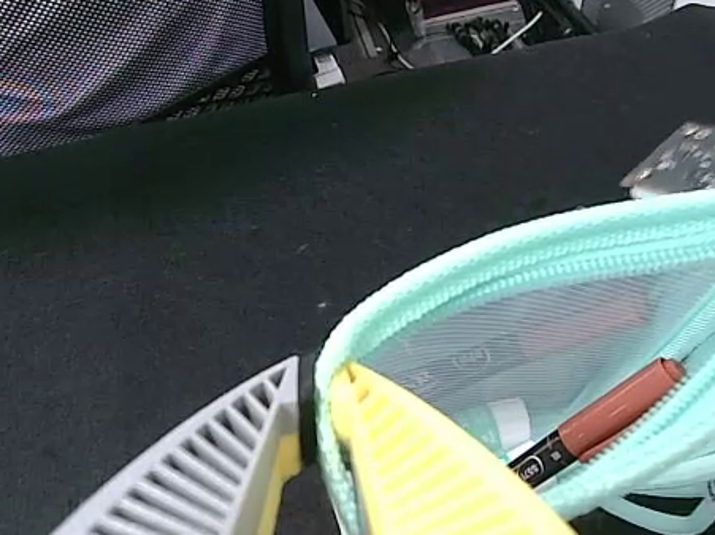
1. What's the depth to the surface at x=516, y=268, in centimeters? Round it. Use a full sentence.
Looking through the camera, the surface at x=516, y=268 is about 15 cm away.
2. What's the depth to the surface at x=30, y=187, in centimeters? Round it. Use a full sentence.
Looking through the camera, the surface at x=30, y=187 is about 50 cm away.
3. What's the depth to the surface at x=116, y=179, in centimeters? Round it. Use a full sentence.
Looking through the camera, the surface at x=116, y=179 is about 48 cm away.
